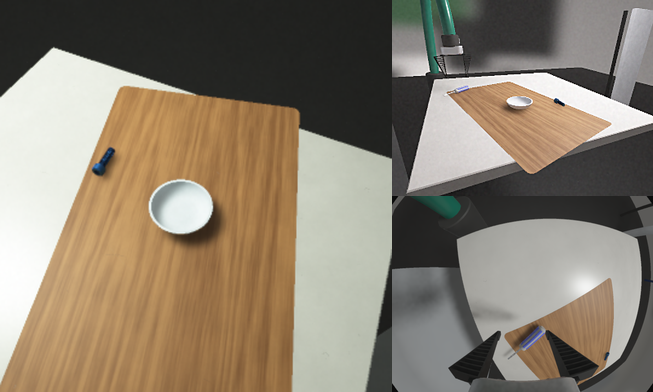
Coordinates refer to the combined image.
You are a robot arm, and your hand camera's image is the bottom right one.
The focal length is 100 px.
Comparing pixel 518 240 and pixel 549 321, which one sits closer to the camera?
pixel 518 240

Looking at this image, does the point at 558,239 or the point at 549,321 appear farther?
the point at 549,321

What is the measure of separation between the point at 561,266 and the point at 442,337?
0.460 meters

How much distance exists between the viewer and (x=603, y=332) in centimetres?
22.8

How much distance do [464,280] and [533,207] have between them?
1.246 m

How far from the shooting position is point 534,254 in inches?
6.73

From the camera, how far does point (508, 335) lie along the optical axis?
0.203 m

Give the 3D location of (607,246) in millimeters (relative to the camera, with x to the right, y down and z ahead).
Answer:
(228, -129, 171)

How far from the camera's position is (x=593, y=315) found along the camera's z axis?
0.208 metres

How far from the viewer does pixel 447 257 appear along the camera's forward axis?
92.8cm

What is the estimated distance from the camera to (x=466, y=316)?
0.500m

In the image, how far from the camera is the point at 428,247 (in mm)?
853

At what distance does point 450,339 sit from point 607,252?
2.065ft

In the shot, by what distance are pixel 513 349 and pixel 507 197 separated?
1495mm

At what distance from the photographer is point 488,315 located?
0.627 feet

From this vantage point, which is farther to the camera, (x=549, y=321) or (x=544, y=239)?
(x=549, y=321)

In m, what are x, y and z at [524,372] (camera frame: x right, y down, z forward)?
(0.004, 0.246, 0.239)
